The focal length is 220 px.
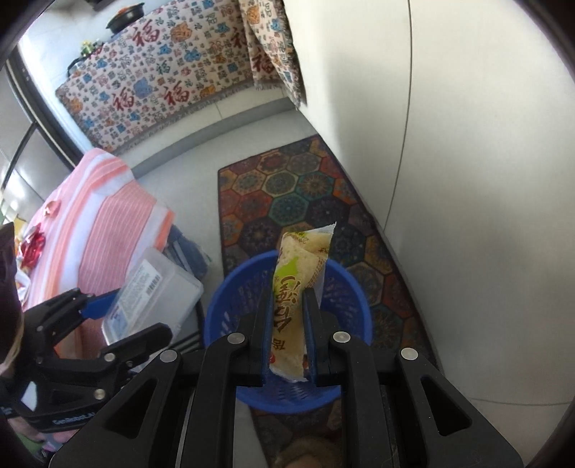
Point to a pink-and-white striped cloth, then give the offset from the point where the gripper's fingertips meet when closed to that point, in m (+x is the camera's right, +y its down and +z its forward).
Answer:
(108,230), offset (-0.253, -0.047, 0.111)

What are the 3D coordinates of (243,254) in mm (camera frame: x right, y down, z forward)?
(-131, 51, 679)

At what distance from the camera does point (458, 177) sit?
0.634ft

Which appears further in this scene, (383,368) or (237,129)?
(237,129)

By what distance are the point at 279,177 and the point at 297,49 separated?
479 millimetres

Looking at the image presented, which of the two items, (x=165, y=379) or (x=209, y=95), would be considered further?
(x=209, y=95)

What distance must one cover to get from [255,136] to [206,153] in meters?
0.267

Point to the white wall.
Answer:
(467, 144)

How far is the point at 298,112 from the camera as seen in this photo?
1045 mm

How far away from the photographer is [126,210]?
277 millimetres

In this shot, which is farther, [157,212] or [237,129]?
[237,129]

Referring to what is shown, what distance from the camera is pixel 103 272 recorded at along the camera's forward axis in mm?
218

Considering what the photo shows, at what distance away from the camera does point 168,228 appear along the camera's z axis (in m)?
0.338

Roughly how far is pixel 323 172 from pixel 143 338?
77.4 cm

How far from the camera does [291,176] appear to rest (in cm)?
80.3

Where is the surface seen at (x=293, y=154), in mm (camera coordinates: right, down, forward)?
(36, -343, 867)

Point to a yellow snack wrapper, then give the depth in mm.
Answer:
(302, 266), 127 mm

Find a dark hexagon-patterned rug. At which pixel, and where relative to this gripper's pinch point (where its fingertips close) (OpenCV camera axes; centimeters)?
(298, 194), offset (4.6, -18.5, 62.1)

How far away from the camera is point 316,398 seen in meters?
0.240

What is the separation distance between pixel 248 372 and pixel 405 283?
22.41 inches

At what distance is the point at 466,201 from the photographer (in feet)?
0.632
